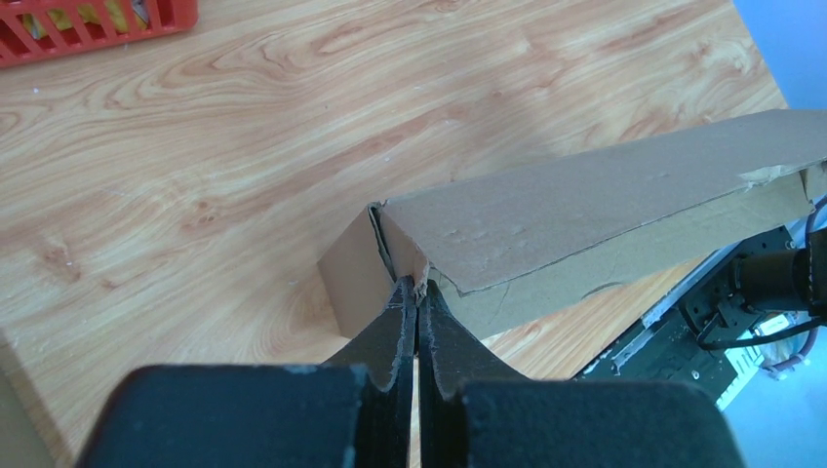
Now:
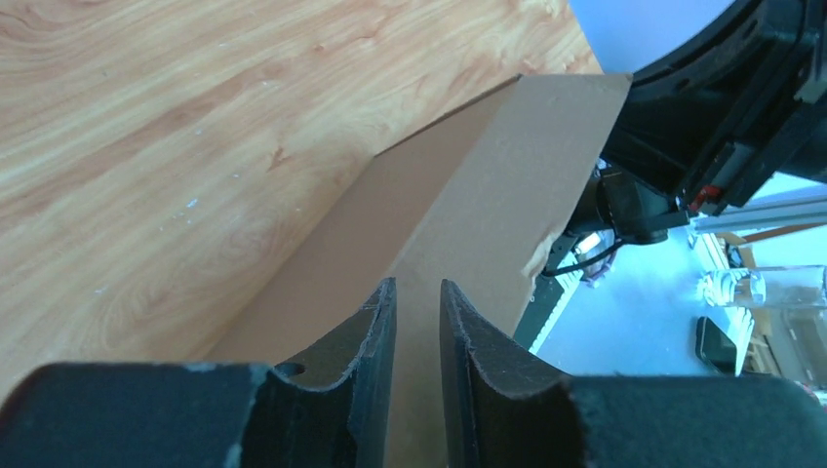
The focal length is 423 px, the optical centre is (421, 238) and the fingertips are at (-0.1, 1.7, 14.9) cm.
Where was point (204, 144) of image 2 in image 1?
[390, 170]
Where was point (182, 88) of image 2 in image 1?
[381, 121]
